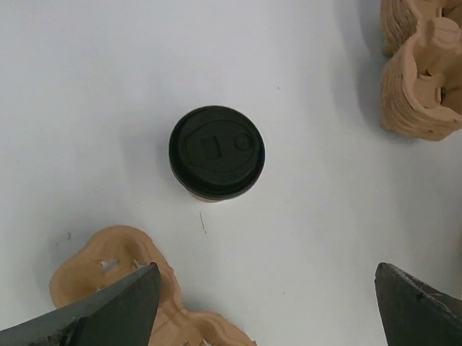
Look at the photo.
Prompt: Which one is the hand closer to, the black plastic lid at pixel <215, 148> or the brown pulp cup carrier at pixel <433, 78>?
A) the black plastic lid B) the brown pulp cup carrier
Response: A)

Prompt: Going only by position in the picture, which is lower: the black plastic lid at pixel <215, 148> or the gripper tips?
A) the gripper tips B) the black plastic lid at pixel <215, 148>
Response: A)

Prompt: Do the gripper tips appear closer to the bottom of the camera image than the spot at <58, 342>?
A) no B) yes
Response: A)

